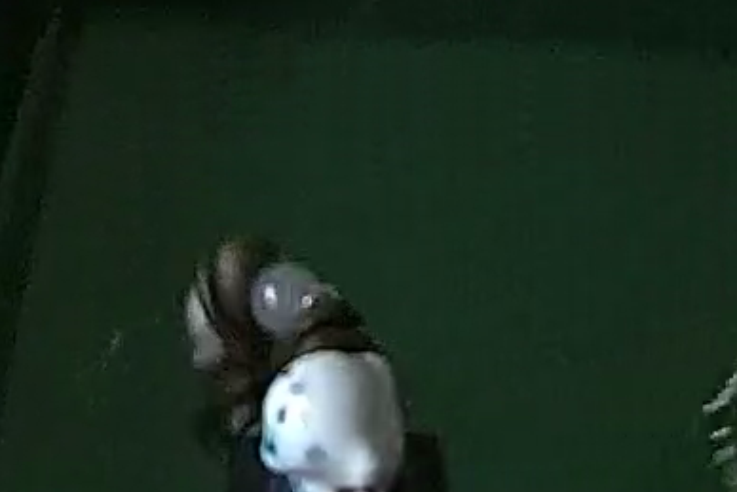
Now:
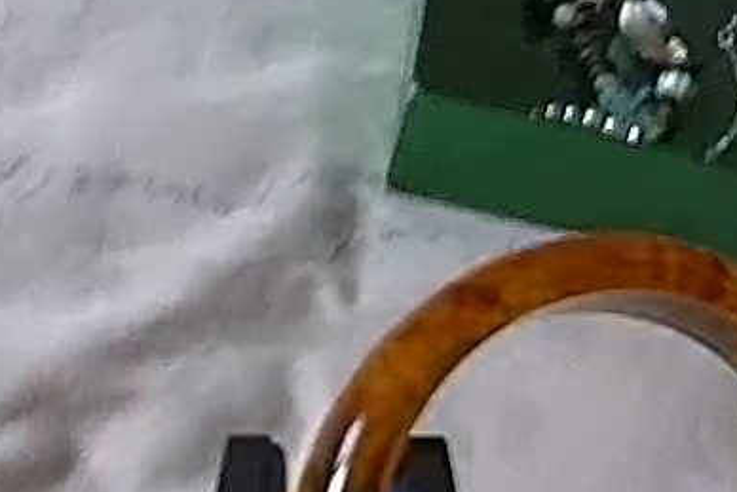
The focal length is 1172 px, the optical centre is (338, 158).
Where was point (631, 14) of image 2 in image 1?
out of view
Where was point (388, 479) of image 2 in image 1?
on the gripper
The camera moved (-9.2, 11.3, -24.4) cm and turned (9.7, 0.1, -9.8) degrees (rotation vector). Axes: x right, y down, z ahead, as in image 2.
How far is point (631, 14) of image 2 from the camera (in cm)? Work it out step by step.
Match in image 1: out of view, so can't triangulate
Estimated depth: about 36.6 cm
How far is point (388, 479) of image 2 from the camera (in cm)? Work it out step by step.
Match in image 1: it moves with the camera, so can't triangulate
Estimated depth: about 11.2 cm
